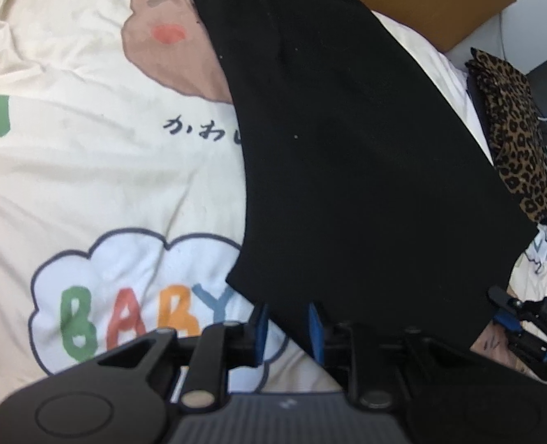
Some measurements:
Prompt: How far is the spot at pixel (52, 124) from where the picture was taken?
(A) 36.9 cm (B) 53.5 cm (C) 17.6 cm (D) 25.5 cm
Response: C

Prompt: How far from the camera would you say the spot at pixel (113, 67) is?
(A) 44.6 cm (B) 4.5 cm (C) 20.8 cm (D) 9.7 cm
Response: C

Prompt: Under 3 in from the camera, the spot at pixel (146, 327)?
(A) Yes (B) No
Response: B

